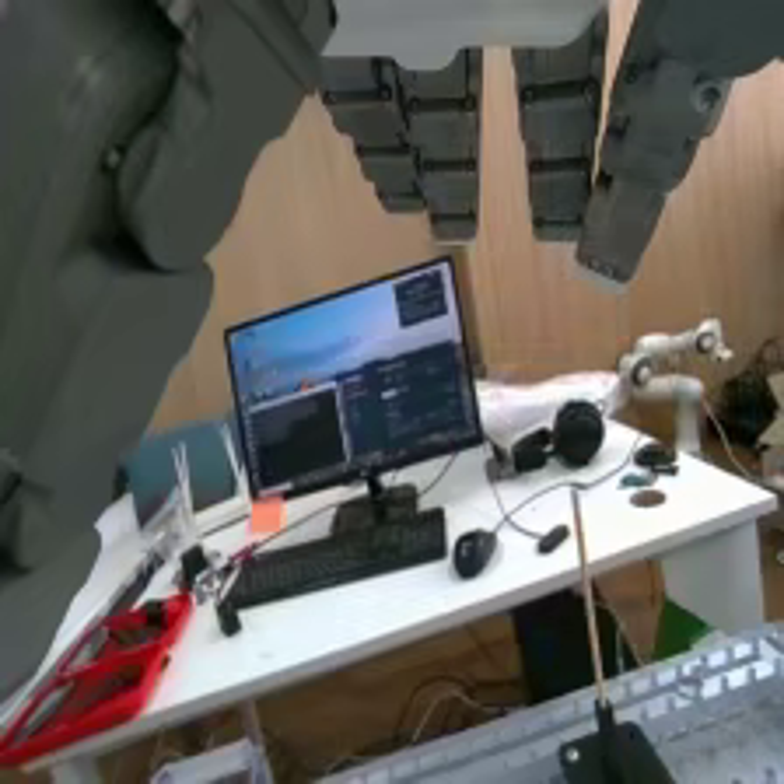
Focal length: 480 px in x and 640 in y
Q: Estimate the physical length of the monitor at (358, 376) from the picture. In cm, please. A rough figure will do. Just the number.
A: 53
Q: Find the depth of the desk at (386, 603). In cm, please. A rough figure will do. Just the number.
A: 79
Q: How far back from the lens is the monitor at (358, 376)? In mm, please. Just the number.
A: 1078
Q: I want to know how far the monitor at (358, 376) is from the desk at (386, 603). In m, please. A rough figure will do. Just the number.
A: 0.42
